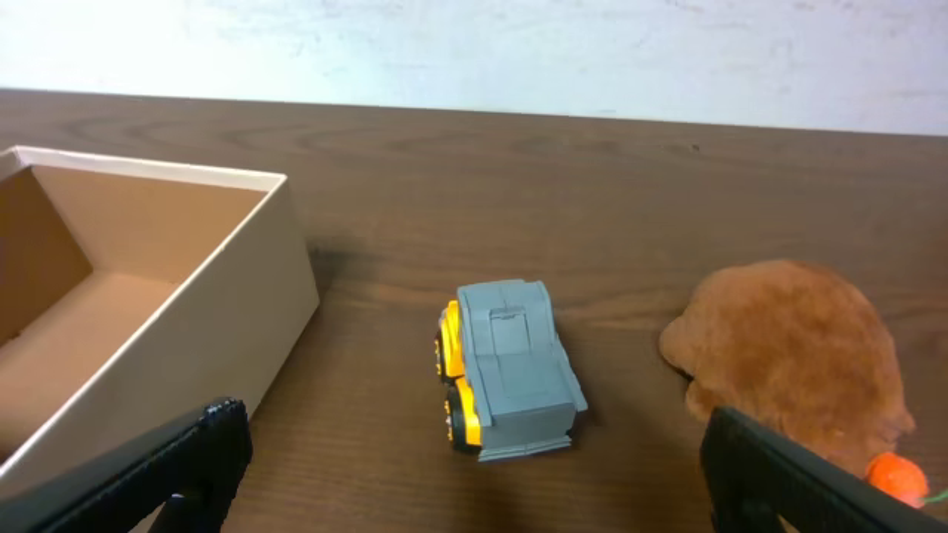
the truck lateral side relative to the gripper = right
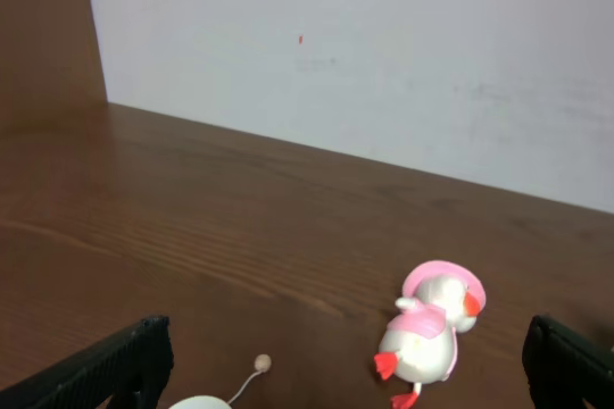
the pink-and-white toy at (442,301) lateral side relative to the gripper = right
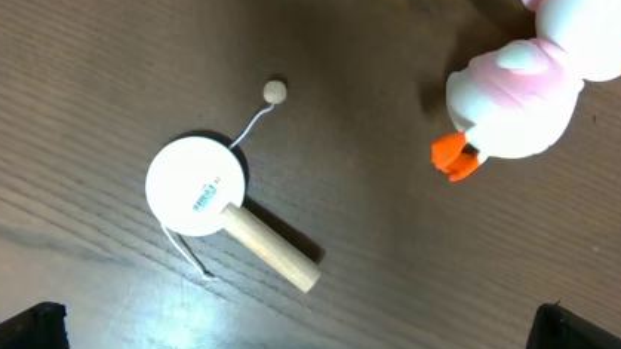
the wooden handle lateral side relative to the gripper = left
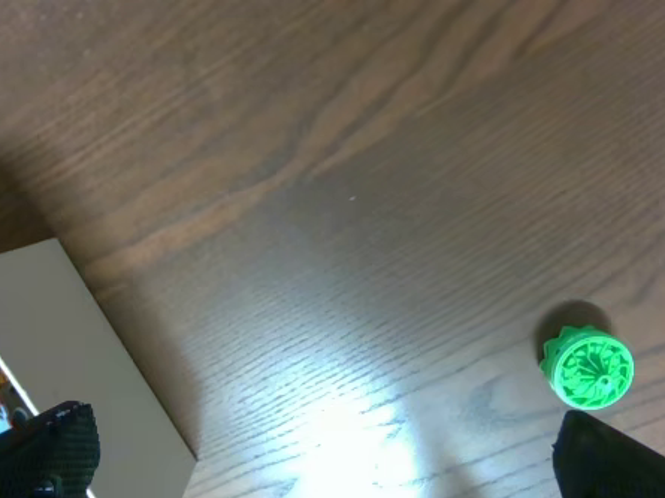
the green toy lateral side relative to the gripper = right
